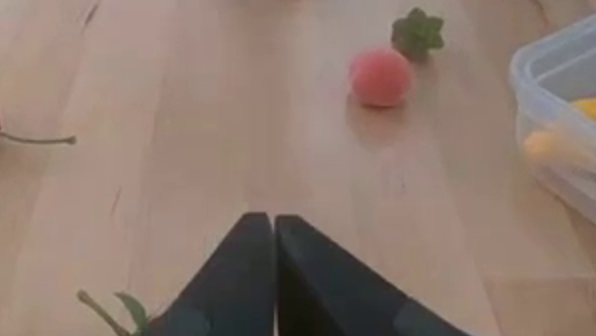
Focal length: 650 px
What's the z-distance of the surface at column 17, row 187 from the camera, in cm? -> 28.4 centimeters
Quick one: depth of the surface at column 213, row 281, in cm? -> 7.7 centimeters
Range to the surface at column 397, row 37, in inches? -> 14.9 inches
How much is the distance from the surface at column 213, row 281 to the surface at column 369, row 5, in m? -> 0.376 meters
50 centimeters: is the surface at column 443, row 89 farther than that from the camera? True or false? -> False
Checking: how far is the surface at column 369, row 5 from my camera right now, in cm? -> 42.8 centimeters
